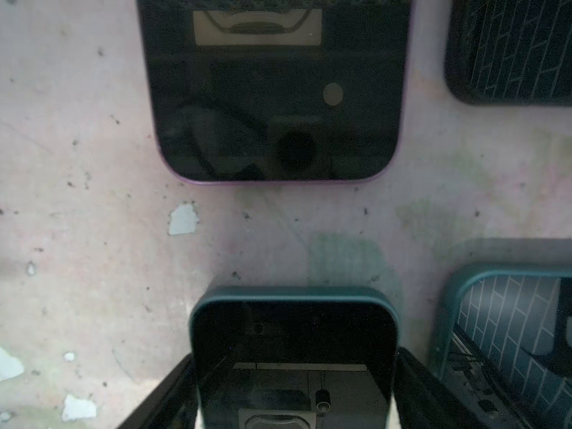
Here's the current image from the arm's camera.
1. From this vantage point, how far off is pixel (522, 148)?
roughly 7.5 cm
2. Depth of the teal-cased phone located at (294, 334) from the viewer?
roughly 8.0 cm
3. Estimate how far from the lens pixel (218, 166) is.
roughly 7.4 cm
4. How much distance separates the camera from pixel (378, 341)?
roughly 7.9 cm
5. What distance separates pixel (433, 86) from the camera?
roughly 7.2 cm
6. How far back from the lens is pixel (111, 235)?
roughly 8.6 cm
